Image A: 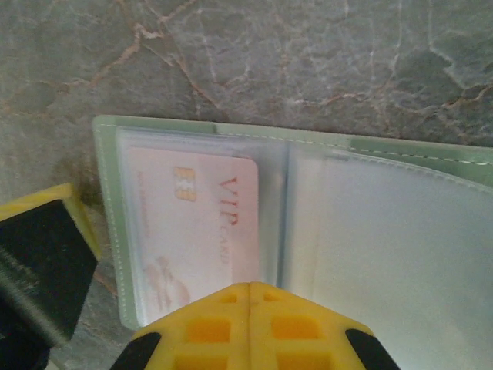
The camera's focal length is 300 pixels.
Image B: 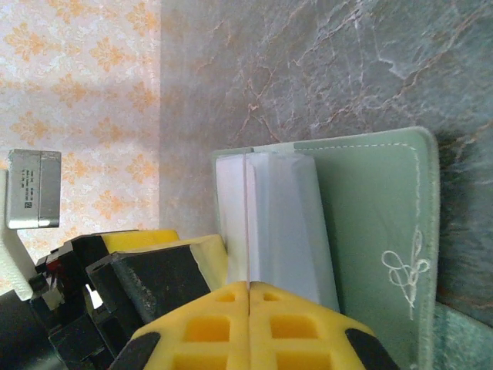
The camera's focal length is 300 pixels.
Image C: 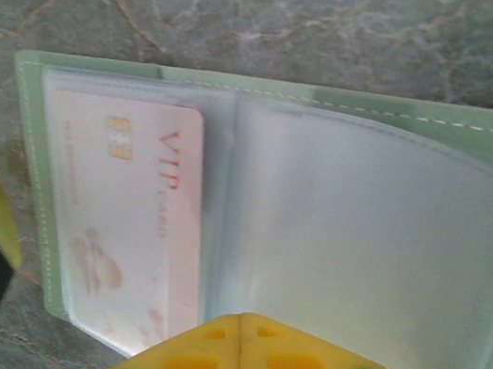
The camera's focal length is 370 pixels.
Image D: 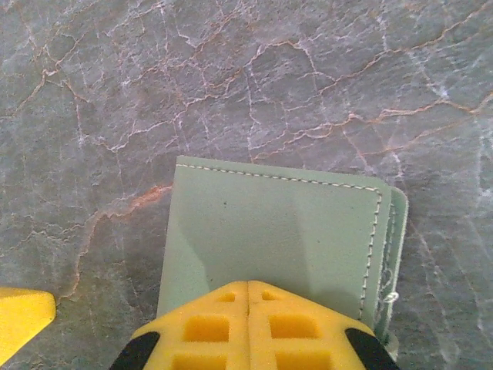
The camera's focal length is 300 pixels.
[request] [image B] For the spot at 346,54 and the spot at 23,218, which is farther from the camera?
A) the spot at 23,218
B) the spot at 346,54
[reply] A)
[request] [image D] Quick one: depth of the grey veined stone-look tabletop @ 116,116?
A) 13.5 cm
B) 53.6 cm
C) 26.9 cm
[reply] A)
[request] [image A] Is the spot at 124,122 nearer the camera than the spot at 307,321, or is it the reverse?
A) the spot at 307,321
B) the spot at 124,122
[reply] A)
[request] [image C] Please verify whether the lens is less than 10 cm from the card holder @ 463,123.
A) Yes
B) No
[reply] A)
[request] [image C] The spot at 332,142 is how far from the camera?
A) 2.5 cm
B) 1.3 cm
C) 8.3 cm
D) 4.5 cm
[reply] C)
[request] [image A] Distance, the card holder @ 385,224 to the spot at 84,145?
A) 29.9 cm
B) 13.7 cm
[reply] B)
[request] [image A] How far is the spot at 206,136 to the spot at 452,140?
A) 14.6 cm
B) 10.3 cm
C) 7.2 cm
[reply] C)
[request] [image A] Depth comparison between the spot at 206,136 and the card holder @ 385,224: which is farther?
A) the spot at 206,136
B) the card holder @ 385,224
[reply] A)
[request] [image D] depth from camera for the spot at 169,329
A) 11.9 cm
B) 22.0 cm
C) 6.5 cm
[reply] C)
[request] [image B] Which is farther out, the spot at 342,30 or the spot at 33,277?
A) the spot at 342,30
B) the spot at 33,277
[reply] B)
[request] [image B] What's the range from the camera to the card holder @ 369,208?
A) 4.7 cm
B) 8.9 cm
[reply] B)
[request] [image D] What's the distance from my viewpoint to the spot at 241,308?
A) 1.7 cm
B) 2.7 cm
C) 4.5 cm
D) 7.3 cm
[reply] D)
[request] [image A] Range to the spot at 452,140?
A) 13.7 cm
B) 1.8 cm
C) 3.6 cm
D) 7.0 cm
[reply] D)
